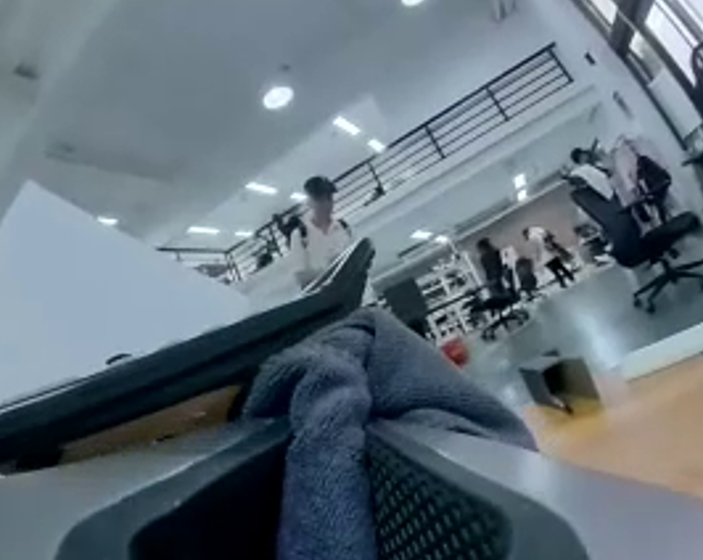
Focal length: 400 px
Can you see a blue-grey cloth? yes
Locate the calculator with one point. This photo doesn't show any calculator.
